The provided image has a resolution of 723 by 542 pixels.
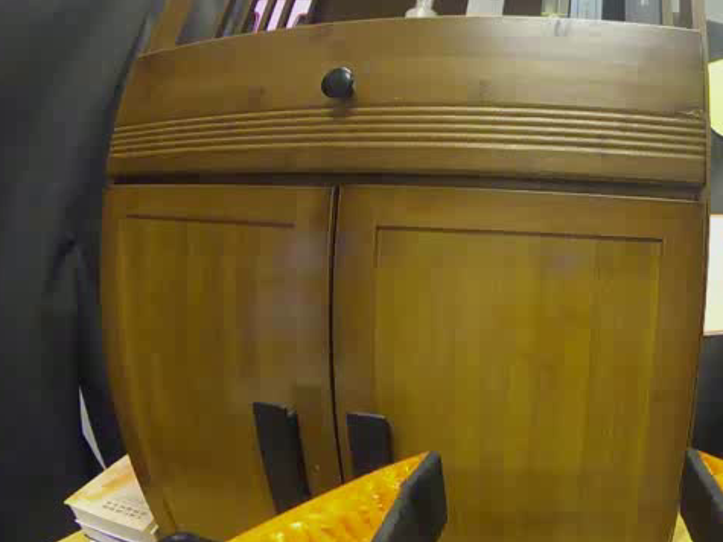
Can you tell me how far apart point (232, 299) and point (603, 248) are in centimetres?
32.3

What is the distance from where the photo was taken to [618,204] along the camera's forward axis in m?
0.308

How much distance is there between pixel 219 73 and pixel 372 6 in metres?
0.460

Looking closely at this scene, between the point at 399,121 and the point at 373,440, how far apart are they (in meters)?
0.283

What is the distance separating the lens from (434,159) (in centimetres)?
35.7

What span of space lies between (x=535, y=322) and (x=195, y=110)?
0.393 meters

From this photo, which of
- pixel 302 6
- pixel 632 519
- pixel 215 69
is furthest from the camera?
pixel 302 6

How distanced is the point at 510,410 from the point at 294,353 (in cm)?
18.8

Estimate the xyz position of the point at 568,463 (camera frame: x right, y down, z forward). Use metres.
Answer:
(0.151, 0.178, 0.336)

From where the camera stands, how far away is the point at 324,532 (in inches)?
4.29

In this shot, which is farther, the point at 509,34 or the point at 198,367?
the point at 198,367

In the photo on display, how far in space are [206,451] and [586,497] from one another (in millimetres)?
379

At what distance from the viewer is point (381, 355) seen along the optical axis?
15.24 inches

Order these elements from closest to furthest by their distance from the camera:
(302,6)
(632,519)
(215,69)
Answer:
(632,519) < (215,69) < (302,6)

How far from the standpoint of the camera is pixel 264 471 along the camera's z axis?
0.444m

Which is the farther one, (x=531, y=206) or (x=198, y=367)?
(x=198, y=367)

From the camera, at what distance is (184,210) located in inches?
18.13

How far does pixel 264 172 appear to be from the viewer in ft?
1.380

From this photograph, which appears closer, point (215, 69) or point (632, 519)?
point (632, 519)

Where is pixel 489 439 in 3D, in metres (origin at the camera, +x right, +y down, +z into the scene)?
(0.092, 0.153, 0.359)

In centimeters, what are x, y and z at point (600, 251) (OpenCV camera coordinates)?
(17.0, -1.5, 31.6)

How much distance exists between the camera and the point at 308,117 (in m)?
0.400

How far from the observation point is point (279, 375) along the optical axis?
426 mm
